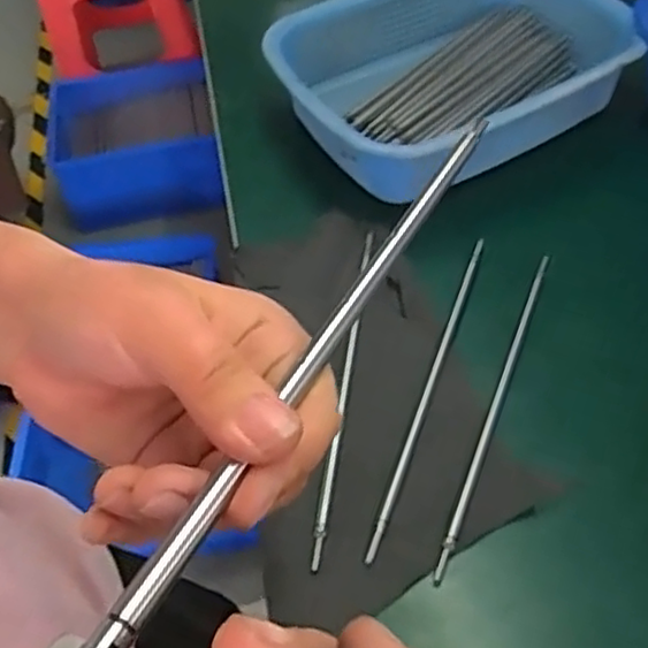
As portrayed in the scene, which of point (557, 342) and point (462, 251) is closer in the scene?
point (557, 342)

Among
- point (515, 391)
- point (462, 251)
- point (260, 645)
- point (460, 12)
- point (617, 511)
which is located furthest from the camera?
point (460, 12)

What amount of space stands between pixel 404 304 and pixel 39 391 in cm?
39.6

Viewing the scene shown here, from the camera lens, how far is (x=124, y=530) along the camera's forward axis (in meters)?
0.210

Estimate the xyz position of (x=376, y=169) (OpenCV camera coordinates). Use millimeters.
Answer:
(46, -133, 626)

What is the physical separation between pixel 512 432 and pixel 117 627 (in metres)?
0.410

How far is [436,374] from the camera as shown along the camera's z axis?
0.571m

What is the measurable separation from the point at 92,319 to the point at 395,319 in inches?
15.86

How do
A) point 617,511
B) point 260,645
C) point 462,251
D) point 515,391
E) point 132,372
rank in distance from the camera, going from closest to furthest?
point 260,645 < point 132,372 < point 617,511 < point 515,391 < point 462,251

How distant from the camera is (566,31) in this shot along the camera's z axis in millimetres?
734

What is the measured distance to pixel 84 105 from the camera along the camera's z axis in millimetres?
1708

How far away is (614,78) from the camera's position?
655 millimetres

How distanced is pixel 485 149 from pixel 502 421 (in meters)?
0.264

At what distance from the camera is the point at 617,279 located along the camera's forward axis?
58.8 centimetres

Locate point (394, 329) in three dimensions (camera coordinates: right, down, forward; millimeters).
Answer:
(56, 3, 591)

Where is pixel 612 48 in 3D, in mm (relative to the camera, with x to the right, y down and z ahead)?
(283, -268, 684)

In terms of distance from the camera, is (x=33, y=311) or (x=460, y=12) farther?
(x=460, y=12)

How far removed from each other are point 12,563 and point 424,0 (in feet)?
2.220

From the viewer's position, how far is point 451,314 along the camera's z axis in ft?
1.951

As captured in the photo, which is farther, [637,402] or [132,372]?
[637,402]

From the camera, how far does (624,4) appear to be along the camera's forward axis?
68.4cm

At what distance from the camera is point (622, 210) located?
2.078 feet

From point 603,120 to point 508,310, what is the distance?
26.5 centimetres
